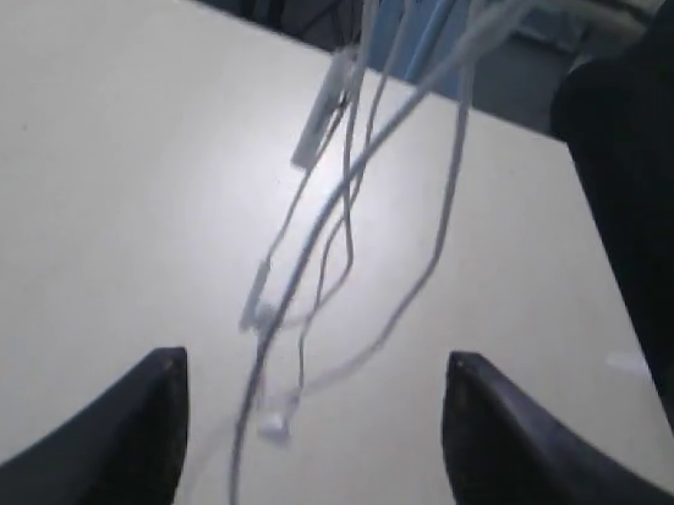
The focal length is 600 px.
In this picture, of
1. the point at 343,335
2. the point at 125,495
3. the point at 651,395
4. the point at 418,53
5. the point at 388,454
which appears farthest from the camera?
the point at 418,53

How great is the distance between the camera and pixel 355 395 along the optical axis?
0.393m

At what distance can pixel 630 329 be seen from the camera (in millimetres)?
547

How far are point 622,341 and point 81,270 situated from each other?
0.437 m

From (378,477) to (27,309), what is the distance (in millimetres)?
231

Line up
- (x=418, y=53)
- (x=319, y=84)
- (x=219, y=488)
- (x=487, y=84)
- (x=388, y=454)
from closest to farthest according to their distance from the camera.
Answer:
(x=219, y=488) < (x=388, y=454) < (x=319, y=84) < (x=418, y=53) < (x=487, y=84)

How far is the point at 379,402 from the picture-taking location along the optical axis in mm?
395

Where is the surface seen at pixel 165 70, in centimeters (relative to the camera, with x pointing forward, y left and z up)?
(62.4, 18.0, 19.2)

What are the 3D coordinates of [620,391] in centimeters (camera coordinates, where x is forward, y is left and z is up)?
(48.1, -21.9, -10.7)

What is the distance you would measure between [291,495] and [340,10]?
115.47 inches

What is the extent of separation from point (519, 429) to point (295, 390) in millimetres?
301

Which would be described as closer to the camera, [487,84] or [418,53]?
[418,53]

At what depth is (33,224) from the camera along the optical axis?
1.343 feet

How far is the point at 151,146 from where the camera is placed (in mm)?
518

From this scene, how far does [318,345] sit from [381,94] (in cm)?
42.4

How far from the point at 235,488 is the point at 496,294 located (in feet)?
0.959

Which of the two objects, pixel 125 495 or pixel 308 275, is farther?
pixel 308 275

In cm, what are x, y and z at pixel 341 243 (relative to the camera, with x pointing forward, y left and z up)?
(50.7, -0.4, 0.7)

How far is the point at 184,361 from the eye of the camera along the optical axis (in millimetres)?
112

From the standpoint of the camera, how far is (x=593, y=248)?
2.090 feet

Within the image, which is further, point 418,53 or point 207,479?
point 418,53

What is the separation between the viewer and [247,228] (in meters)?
0.481

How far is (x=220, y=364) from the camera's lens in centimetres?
37.5
